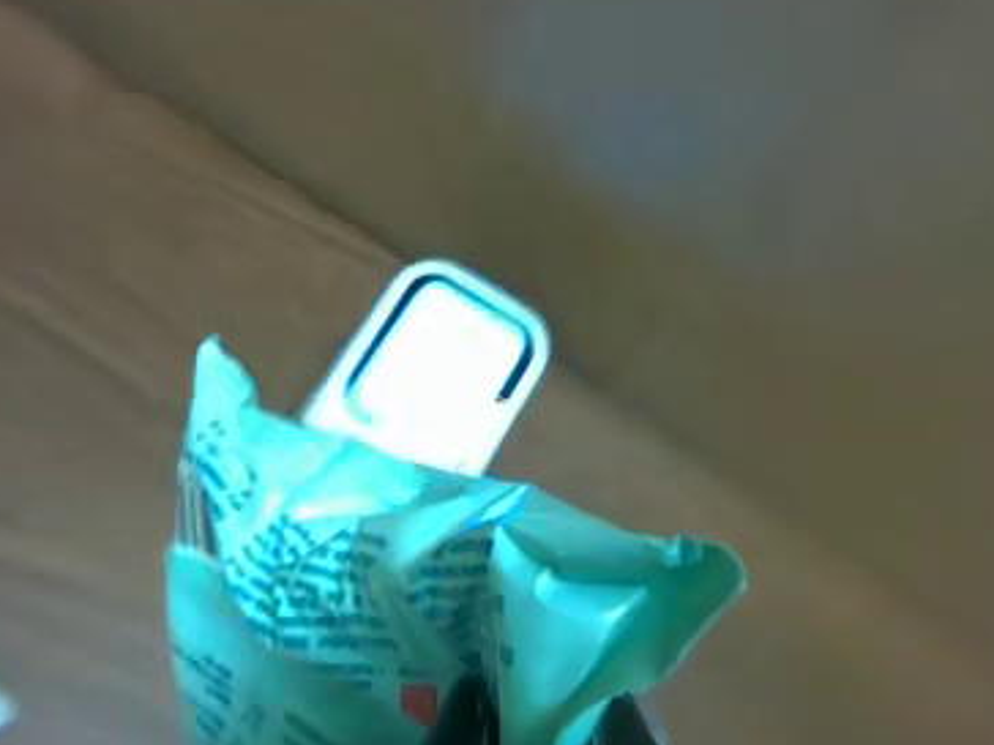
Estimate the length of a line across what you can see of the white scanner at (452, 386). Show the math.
Real size ≈ 9.2 cm
Opposite edges: (358, 326), (513, 425)
Size in pixels = √((513 − 358)² + (425 − 326)²) = 184 px
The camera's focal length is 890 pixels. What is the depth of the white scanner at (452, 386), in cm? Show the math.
Depth = focal length × real size / size in pixels = 890 × 9.2 / 184 = 44.5 cm
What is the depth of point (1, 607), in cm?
40.4
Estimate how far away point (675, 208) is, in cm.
45.5
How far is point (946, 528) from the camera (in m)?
0.52
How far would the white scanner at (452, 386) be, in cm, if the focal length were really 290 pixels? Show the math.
Depth = focal length × real size / size in pixels = 290 × 9.2 / 184 = 14.5 cm
